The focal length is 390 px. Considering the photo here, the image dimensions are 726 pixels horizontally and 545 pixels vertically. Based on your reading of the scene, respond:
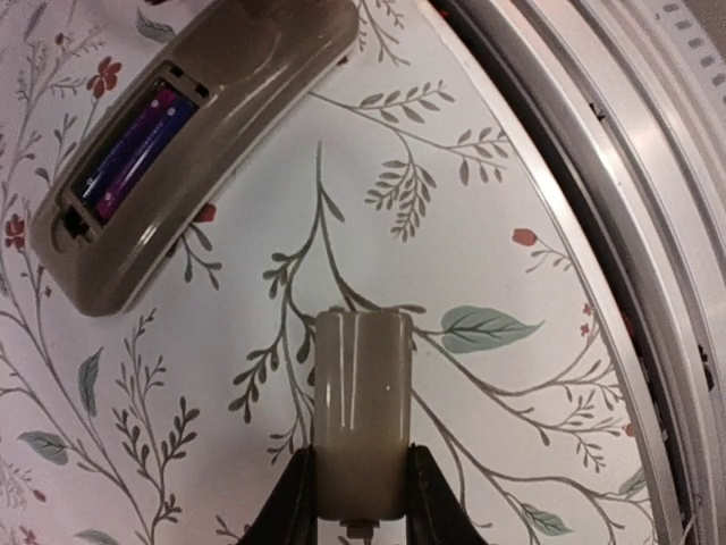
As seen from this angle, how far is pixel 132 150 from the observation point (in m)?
0.10

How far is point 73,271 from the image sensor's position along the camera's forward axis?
0.309 ft

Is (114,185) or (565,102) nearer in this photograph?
(114,185)

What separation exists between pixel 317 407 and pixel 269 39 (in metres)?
0.10

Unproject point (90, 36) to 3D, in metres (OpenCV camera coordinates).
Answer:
(-0.119, -0.101, 0.121)

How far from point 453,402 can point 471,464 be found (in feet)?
0.08

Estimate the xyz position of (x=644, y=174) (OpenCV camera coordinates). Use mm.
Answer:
(110, -36, 119)

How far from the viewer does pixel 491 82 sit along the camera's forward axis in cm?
12.2

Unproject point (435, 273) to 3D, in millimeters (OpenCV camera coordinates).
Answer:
(23, 2, 116)

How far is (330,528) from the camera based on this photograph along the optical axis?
0.362 feet

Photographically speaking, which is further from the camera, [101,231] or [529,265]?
[529,265]

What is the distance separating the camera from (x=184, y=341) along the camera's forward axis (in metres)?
0.11

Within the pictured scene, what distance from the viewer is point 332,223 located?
117 millimetres

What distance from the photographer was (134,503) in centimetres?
11.0

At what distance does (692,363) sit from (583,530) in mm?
80

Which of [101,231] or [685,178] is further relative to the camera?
[685,178]

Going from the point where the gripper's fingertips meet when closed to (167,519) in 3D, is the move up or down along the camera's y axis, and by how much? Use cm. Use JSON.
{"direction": "down", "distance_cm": 4.1}

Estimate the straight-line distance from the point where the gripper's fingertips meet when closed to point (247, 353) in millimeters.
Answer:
48

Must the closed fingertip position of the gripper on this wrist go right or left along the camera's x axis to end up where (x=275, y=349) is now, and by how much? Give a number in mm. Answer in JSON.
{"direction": "left", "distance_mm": 26}

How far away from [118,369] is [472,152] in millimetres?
140

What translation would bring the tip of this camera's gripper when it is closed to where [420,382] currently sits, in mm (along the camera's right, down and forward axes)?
(18, -17, 20)

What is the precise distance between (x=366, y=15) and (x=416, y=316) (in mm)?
108

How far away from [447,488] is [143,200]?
0.11 m

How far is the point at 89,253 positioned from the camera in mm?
95

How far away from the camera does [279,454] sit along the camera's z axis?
112 millimetres
